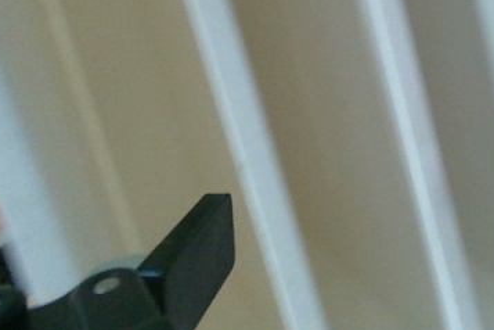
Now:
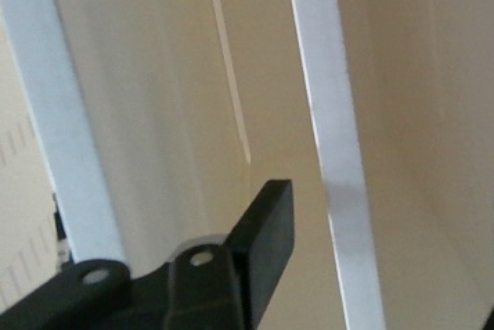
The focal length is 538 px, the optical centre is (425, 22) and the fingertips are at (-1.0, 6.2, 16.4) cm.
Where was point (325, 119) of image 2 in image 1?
[258, 169]
